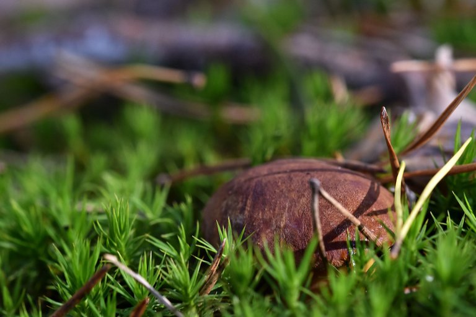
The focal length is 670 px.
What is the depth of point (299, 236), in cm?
15.6
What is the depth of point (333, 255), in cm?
15.5
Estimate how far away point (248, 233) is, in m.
0.160
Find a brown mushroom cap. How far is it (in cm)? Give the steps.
Position in the image: (291, 207)
Edge pixels: (207, 205), (392, 207)
Apparent size = √((392 − 207)² + (207 − 205)²) = 185 px
True size ≈ 4.5 cm
Distance = focal length × true size ÷ apparent size = 670 × 4.5 ÷ 185 = 16.3 cm
